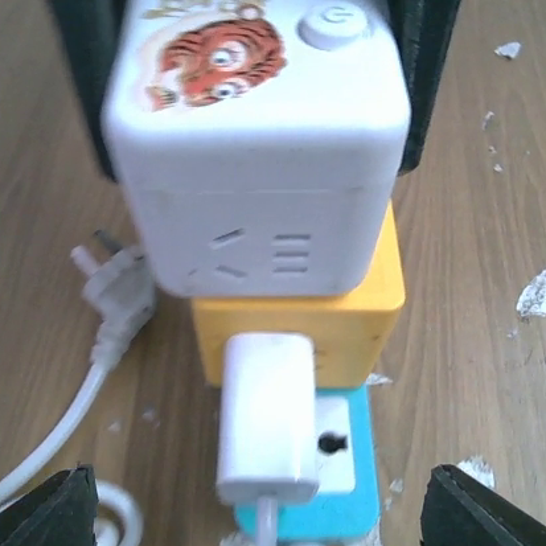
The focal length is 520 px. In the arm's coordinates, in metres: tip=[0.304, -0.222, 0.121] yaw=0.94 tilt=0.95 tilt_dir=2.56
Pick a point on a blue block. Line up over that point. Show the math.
Blue block: at (332, 517)
Going straight down, the gripper lands at: (270, 530)
Offset right in the image ≈ 0.019 m
Offset up in the image ≈ 0.008 m
Image right, in the arm's axes = (cos(yaw), sin(yaw)) = (cos(0.94), sin(0.94)) = (0.590, 0.808)
Image up, in the arm's axes = (-sin(yaw), cos(yaw)) = (-0.808, 0.590)
Move = offset right × image right + offset up × image up = 0.019 × (0.590, 0.808) + 0.008 × (-0.808, 0.590) = (0.005, 0.020) m
New position = tip + move = (0.304, -0.222) + (0.005, 0.020) = (0.309, -0.202) m
Distance to move = √(0.005² + 0.020²) = 0.021 m
Already lined up (within 0.02 m)? 0.021 ≥ 0.02, so no
